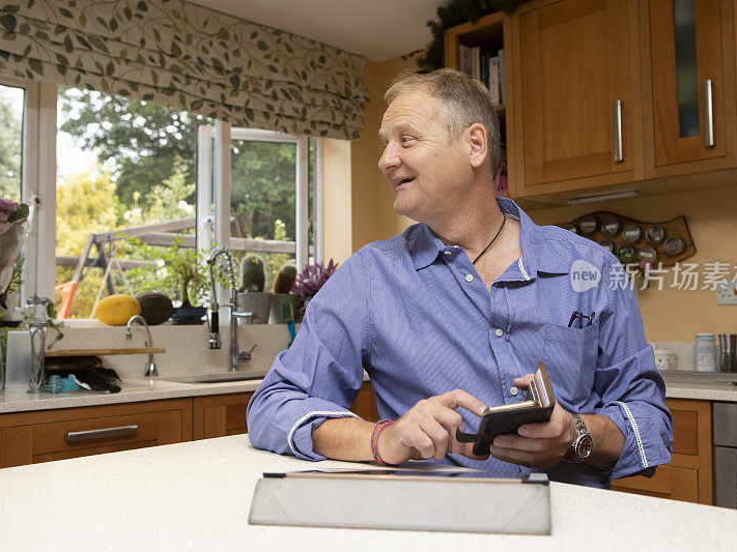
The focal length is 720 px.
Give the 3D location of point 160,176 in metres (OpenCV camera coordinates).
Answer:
(-1.04, -0.50, 3.65)

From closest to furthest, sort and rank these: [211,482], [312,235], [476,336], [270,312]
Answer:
[211,482], [476,336], [270,312], [312,235]

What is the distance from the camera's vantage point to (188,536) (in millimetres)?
647

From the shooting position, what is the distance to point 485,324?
3.94 ft

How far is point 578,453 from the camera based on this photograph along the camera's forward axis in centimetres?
102

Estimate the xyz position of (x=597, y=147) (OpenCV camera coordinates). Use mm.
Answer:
(940, -528, 2951)

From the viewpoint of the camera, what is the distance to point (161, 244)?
3.62 meters

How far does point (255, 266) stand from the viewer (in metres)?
3.65

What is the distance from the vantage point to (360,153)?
14.1 feet

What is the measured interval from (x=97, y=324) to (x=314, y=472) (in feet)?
9.13

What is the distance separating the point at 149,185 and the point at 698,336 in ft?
8.53

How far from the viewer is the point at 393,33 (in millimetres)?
3941

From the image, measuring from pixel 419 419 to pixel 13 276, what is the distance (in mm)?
2339

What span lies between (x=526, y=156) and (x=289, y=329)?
142 centimetres

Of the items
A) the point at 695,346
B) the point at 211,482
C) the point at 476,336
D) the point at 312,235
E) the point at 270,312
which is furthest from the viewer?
the point at 312,235

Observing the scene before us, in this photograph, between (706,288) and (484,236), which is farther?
(706,288)

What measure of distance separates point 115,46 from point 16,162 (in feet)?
2.19

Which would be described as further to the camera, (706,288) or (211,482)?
(706,288)

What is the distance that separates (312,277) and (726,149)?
2.07 metres

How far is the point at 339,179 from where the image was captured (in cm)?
429

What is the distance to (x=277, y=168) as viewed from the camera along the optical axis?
4.17 meters

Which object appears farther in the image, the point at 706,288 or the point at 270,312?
the point at 270,312

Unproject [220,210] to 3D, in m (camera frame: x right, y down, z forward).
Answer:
(-0.77, -0.34, 3.80)
